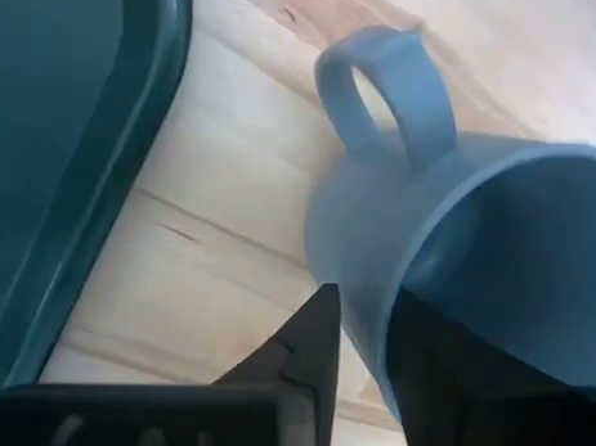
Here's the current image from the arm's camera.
Which is farther away in this picture, pixel [229, 154] or pixel [349, 238]? Answer: pixel [229, 154]
Estimate the distance between the camera and pixel [116, 36]. Answer: 5.7 in
From where this photo was taken, how far away is the mug @ [493, 251]? Answer: 6.4 in
depth from camera for pixel [437, 157] Answer: 4.0 in
how far pixel [349, 238] from pixel [55, 375] Answer: 5.2 in
How far back from the lens is pixel [457, 370]? Answer: 2.4 in
Of pixel [55, 375] and pixel [318, 85], which is a longer way from the camera? Answer: pixel [55, 375]
